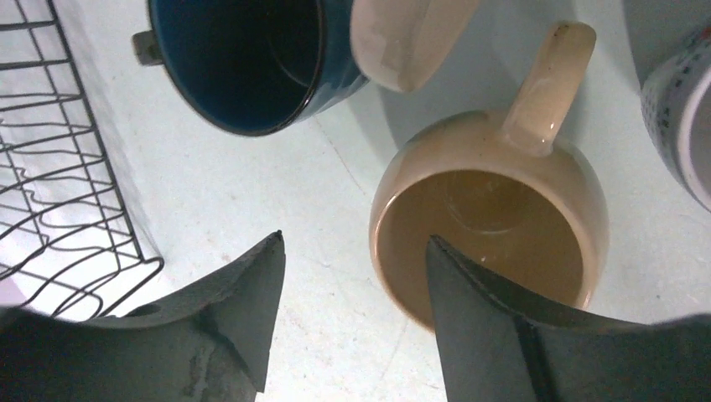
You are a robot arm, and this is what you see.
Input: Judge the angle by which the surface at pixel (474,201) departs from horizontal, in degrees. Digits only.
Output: 7
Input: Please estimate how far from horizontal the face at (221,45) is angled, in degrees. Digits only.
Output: 89
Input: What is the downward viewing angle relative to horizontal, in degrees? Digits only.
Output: 56
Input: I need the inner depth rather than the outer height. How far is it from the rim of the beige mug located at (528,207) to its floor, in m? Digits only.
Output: 0.084
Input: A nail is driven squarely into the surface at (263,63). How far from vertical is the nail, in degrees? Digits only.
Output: 87
